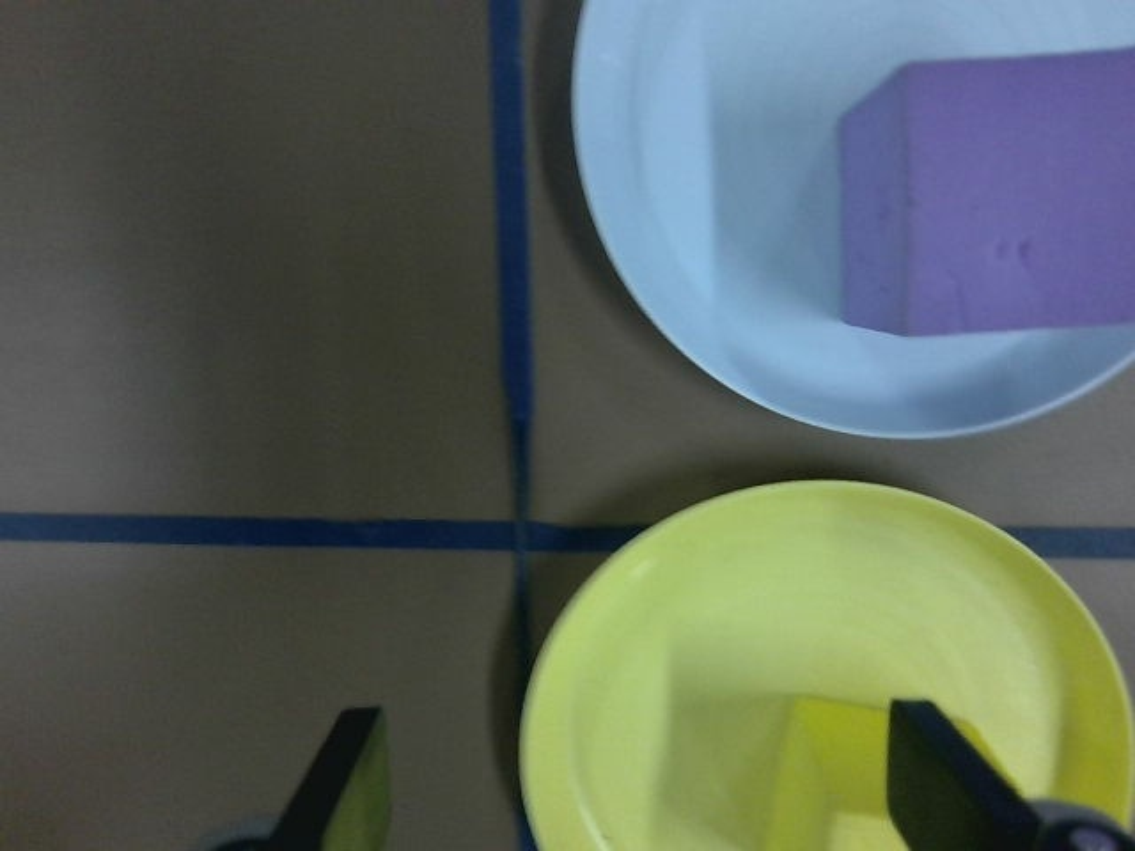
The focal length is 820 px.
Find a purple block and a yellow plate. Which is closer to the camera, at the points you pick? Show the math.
Purple block: pixel (994, 194), depth ≈ 18.5 cm
Yellow plate: pixel (710, 601), depth ≈ 26.5 cm
Depths: 18.5 < 26.5
Closer: purple block
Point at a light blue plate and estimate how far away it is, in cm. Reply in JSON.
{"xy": [710, 231], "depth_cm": 24.9}
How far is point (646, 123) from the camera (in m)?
0.245
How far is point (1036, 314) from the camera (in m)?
0.187
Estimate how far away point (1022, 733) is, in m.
0.263
